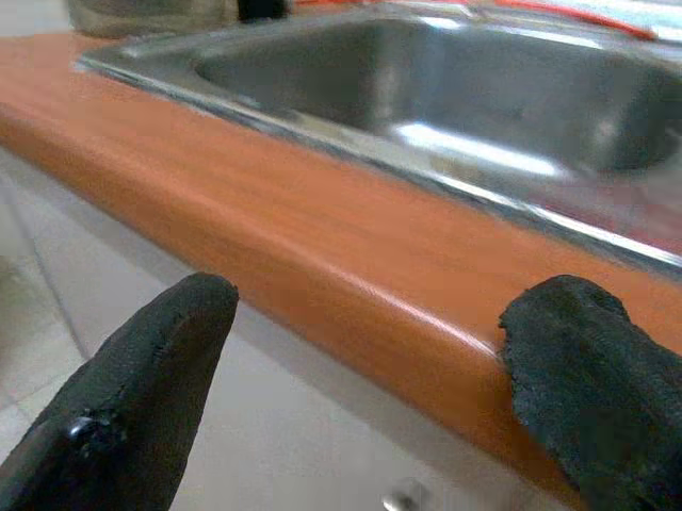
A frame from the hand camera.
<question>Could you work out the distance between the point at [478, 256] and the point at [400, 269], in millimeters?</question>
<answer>24 millimeters</answer>
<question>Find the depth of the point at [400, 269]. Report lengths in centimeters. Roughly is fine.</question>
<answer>12 centimeters</answer>
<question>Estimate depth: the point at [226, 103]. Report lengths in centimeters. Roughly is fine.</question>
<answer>22 centimeters</answer>
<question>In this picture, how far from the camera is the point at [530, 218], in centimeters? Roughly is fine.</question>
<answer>14 centimeters</answer>
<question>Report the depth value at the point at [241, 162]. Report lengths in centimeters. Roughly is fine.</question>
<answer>18 centimeters</answer>
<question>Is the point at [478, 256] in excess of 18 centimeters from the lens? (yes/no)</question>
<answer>no</answer>
